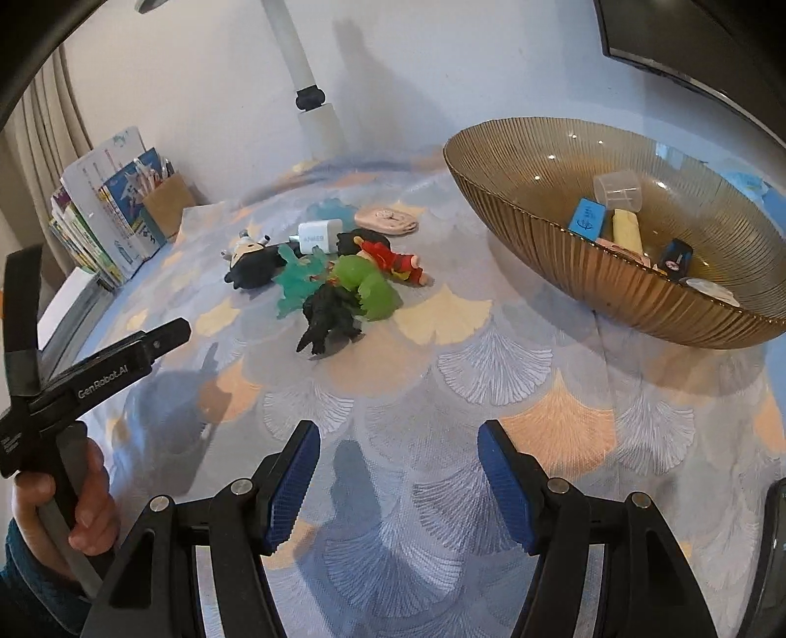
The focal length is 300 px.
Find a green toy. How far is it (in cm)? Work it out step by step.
Position in the image: (356, 273)
Endpoints: (340, 256), (391, 315)
Size in pixels = sqrt((391 - 340)**2 + (315 - 256)**2) = 78 px
Real size ~ 4.9 cm
Depth = focal length * real size / size in pixels = 300 * 4.9 / 78 = 18.8 cm
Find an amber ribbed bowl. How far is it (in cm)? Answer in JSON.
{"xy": [525, 173], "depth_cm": 20.4}
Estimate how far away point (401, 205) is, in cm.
27.0
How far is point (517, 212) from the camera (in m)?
0.10
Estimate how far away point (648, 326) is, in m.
0.09
